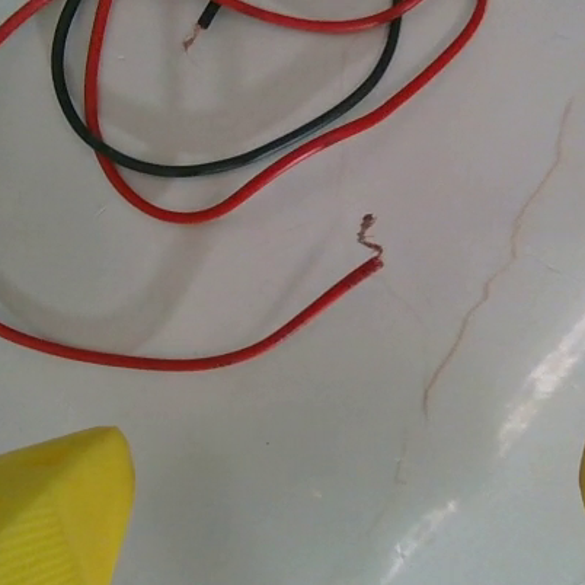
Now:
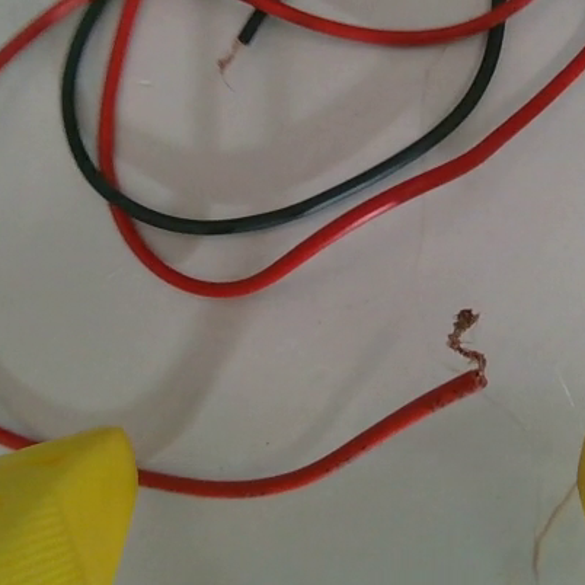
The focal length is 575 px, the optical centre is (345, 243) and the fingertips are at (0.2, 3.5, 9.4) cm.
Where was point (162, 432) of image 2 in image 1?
[145, 328]
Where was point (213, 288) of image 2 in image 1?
[182, 217]
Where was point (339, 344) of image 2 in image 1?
[281, 255]
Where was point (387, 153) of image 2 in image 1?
[315, 114]
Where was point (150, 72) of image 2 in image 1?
[125, 49]
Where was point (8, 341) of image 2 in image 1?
[17, 265]
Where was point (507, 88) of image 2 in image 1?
[403, 65]
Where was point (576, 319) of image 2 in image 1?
[453, 234]
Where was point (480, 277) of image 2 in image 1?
[384, 203]
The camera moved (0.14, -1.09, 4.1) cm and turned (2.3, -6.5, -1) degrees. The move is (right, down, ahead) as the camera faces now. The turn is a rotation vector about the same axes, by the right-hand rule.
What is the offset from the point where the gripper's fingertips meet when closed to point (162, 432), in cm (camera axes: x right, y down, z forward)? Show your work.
In image 1: (145, 328)
Lens distortion: small
Corrected for the turn = (145, 328) rotated by (-2.3, 6.5, 1) degrees = (213, 346)
Shift in y = 346 − 432 = -86 px
Pixels from centre = 346 − 243 = 103 px
Depth = (focal length × move down − pixels from centre × move ahead) ÷ shift = (575 × (-1.09) − 103 × 4.1) ÷ (-86) = (-626.75 − 422.3) ÷ (-86) = -1049.05 ÷ (-86) = 12.2 cm
Right of the camera = (x − centre x) × depth ÷ focal length = (162 − 345) × 12.2 ÷ 575 = -3.9 cm
Down from the camera = (y − centre y) × depth ÷ focal length = (432 − 243) × 12.2 ÷ 575 = 4.0 cm
Offset = (right, down, depth) − fingertips = (-3.9, 4.0, 12.2) − (0.2, 3.5, 9.4) = (-4.1, 0.5, 2.8) cm
Between the fingers? no
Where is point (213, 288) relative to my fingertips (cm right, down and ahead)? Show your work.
In image 1: (182, 217)
Lens distortion: small
Corrected for the turn = (182, 217) rotated by (-2.3, 6.5, 1) degrees = (251, 238)
Shift in y = 238 − 288 = -50 px
Pixels from centre = 238 − 243 = -5 px
Depth = (focal length × move down − pixels from centre × move ahead) ÷ shift = (575 × (-1.09) − (-5) × 4.1) ÷ (-50) = (-626.75 − (-20.5)) ÷ (-50) = -606.25 ÷ (-50) = 12.1 cm
Right of the camera = (x − centre x) × depth ÷ focal length = (213 − 345) × 12.1 ÷ 575 = -2.8 cm
Down from the camera = (y − centre y) × depth ÷ focal length = (288 − 243) × 12.1 ÷ 575 = 0.9 cm
Offset = (right, down, depth) − fingertips = (-2.8, 0.9, 12.1) − (0.2, 3.5, 9.4) = (-3.0, -2.6, 2.7) cm
Between the fingers? no
